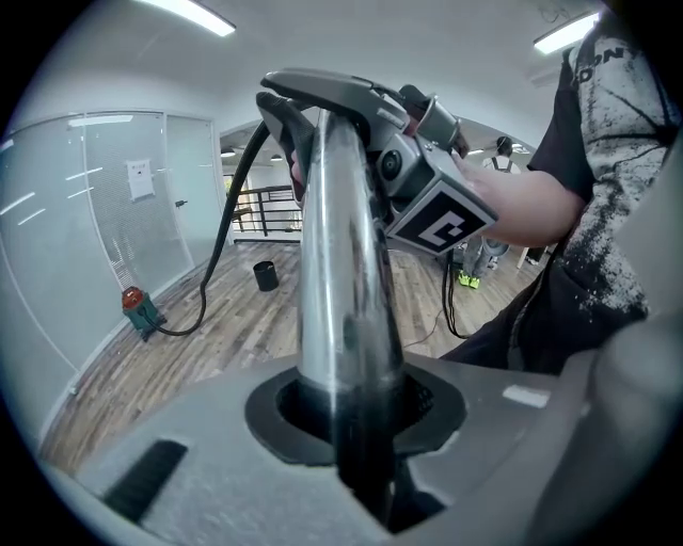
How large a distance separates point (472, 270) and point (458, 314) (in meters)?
0.72

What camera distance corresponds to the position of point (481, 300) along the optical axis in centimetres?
147.9

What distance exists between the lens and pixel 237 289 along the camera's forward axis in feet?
5.31

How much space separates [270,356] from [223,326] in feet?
1.90

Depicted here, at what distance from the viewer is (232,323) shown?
3.935 feet

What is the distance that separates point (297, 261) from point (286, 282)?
18.93 inches

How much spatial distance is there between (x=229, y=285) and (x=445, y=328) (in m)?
2.31

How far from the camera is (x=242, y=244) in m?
2.81

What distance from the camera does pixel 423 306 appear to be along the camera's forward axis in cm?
143.5

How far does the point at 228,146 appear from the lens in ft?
10.75

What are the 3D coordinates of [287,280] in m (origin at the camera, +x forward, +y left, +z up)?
(1.776, 0.666, -0.118)

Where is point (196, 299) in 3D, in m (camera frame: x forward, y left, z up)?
(1.423, 1.685, -0.323)

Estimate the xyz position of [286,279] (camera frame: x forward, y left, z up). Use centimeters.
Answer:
(178.8, 68.3, -10.7)

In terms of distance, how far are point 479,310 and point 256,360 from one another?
6.641ft

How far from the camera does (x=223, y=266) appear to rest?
2.08 m

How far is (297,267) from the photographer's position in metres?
2.04

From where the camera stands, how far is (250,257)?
232.3 cm
